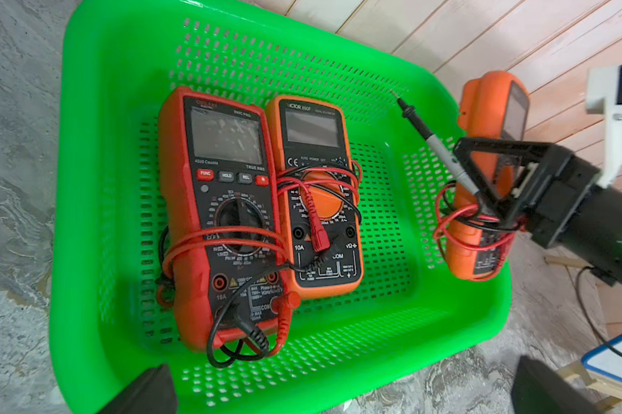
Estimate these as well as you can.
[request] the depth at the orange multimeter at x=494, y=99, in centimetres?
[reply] 31.3 centimeters
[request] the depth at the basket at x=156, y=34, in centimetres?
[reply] 25.5 centimeters
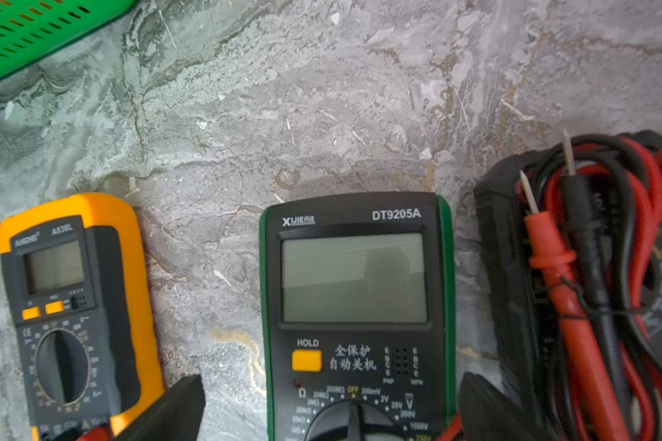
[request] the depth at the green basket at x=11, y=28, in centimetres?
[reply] 16.0 centimeters
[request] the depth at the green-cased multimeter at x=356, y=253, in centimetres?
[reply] 12.5 centimeters
